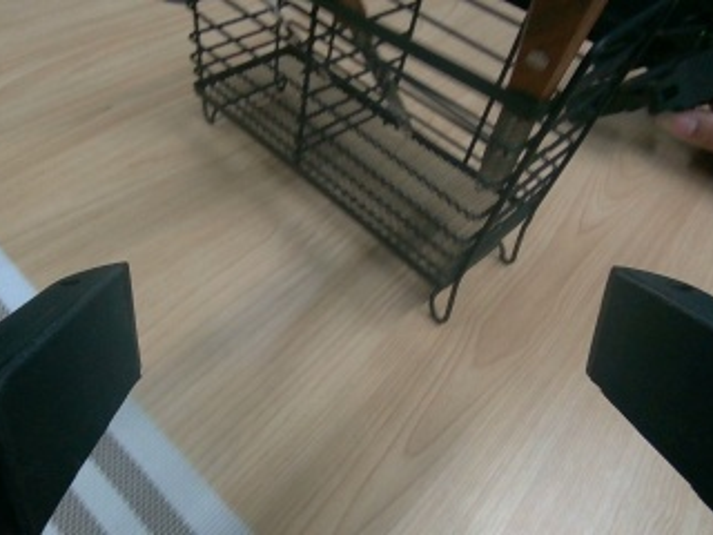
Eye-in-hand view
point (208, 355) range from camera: 22.1 centimetres
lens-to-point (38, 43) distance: 34.3 centimetres
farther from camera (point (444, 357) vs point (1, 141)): point (1, 141)
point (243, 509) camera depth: 18.6 centimetres
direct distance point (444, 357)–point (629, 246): 15.3 centimetres
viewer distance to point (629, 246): 31.0 centimetres
